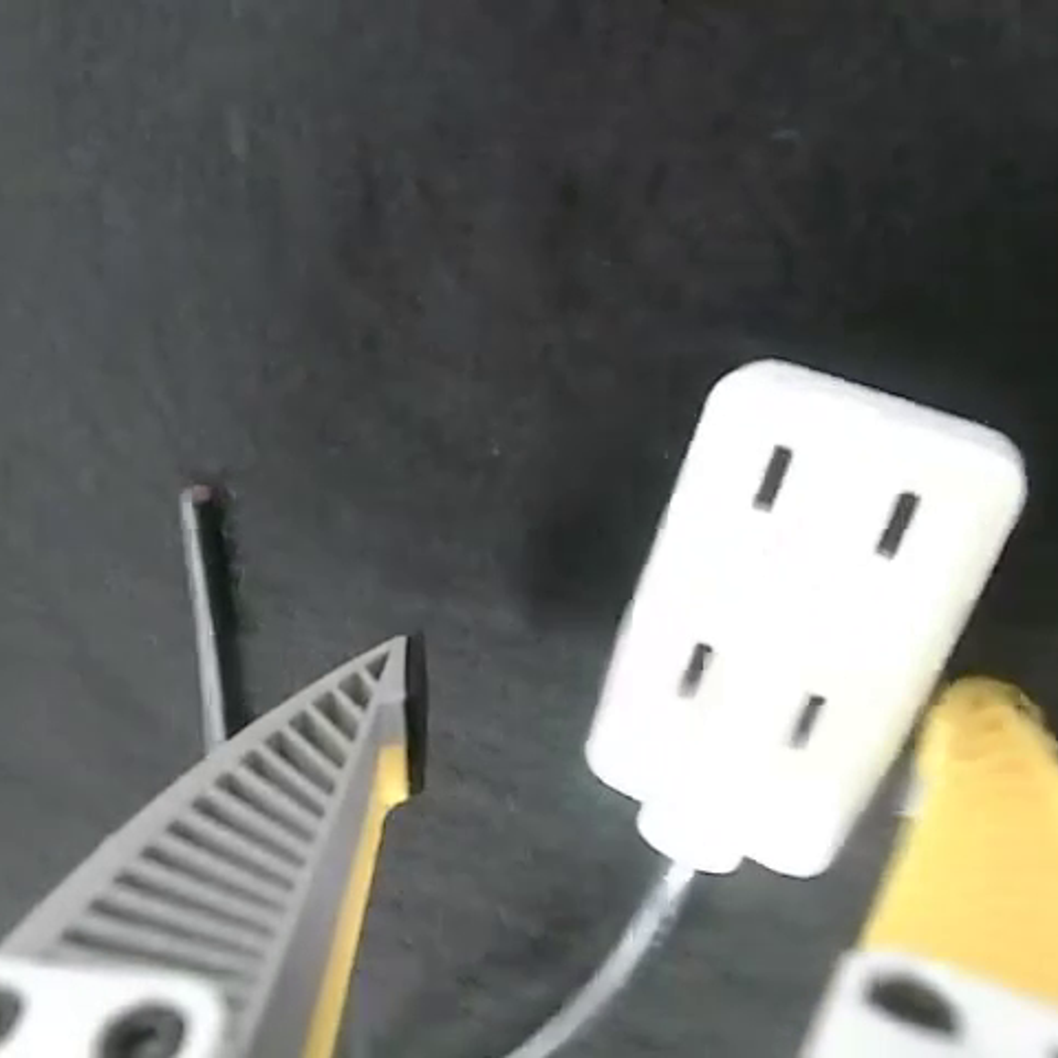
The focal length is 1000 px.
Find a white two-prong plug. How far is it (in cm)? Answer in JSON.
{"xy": [840, 516], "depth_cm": 11.2}
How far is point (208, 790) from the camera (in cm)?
9.8
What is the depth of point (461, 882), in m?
0.16
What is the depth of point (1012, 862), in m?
0.09
